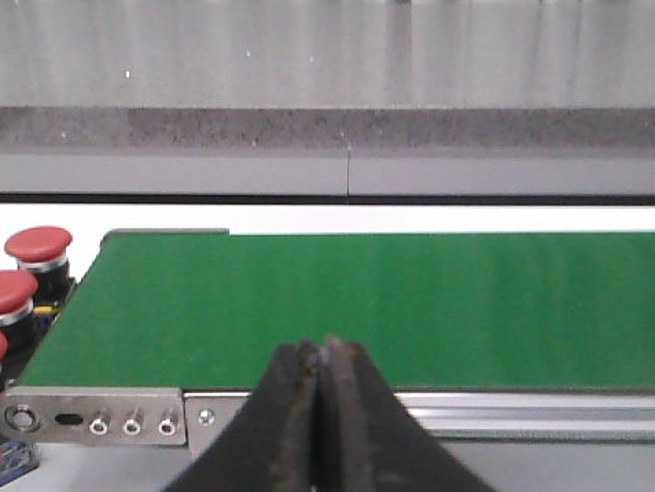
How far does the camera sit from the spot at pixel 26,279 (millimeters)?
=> approx. 358 mm
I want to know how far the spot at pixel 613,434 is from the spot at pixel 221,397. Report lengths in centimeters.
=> approx. 17.1 cm
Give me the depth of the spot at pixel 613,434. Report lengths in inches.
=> approx. 11.8 in
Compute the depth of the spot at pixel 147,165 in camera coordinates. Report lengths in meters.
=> approx. 0.611 m
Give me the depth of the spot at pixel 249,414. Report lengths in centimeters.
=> approx. 9.3 cm
